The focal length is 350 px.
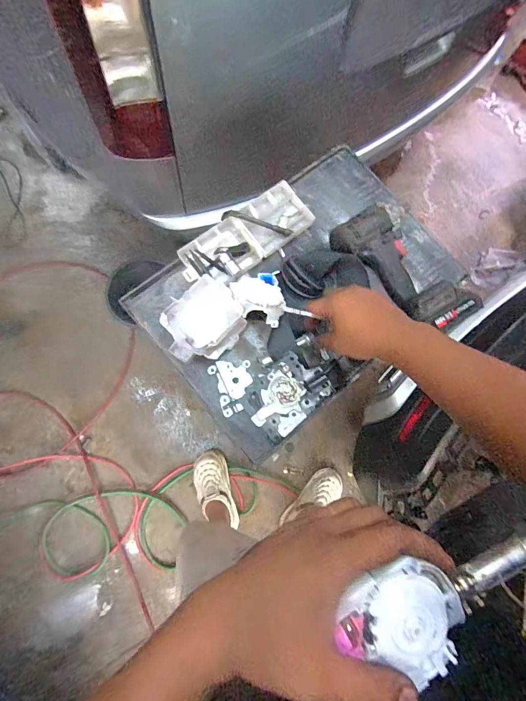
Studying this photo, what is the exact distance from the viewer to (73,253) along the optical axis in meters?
1.526

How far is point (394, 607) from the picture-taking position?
0.226 m

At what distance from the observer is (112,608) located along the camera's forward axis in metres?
1.179

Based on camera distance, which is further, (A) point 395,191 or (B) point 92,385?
(A) point 395,191

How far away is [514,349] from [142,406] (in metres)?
1.290

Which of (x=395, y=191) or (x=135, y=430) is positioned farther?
(x=395, y=191)

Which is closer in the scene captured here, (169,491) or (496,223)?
(169,491)

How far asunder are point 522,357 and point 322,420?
67.6cm

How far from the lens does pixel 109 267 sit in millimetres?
1479

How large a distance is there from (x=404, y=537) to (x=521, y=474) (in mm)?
168

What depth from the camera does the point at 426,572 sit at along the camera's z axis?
0.236 metres

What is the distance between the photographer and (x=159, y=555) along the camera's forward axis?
1246mm

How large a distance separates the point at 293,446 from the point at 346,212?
0.946m

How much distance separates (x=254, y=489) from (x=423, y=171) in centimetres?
160.5

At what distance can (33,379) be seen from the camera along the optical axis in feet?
4.827

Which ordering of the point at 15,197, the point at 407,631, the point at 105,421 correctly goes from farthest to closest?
the point at 15,197 → the point at 105,421 → the point at 407,631

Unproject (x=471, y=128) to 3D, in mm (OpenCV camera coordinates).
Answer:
(1000, -1064, 1694)

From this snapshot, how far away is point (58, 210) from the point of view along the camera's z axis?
1534 millimetres

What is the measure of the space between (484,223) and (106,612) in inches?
84.86

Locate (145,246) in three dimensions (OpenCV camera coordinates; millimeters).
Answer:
(-485, -430, 1458)

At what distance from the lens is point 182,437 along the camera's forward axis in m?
1.375

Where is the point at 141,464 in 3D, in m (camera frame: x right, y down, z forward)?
(-0.464, 0.434, 1.344)

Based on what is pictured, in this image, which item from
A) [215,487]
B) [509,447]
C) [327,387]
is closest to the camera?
[509,447]
